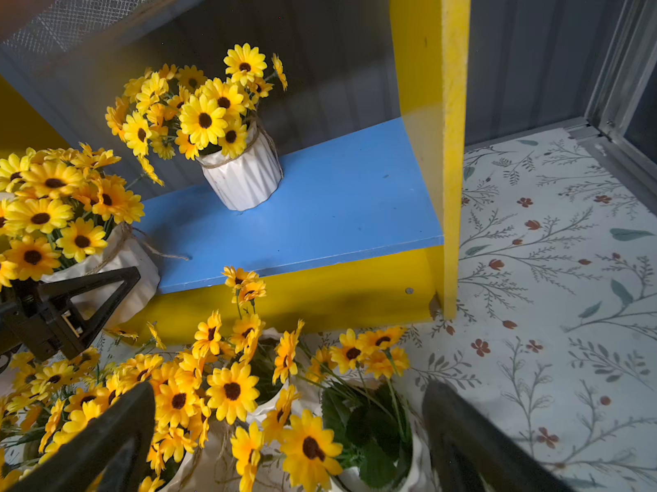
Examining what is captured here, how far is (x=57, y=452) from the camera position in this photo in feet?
0.184

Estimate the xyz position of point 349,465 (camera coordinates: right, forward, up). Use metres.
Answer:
(0.014, 0.214, -0.153)

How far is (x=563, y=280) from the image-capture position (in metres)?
0.343

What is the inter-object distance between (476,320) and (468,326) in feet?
0.038

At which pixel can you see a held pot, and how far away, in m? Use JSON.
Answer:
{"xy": [144, 272], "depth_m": 0.289}

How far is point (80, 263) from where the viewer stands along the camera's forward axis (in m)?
0.237

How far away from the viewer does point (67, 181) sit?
209mm

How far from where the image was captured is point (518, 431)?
27.5cm

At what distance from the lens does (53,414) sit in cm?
22.0

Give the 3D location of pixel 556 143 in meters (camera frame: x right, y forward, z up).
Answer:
(0.341, 0.467, 0.146)

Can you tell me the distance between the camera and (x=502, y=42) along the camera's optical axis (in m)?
0.436

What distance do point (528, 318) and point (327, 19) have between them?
454 mm

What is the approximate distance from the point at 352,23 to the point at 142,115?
1.106 feet

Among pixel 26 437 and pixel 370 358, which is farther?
pixel 26 437

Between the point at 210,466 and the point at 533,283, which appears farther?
the point at 533,283

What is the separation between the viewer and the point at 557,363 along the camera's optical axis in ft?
0.979

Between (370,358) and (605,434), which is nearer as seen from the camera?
(370,358)

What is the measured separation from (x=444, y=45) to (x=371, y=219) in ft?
0.535
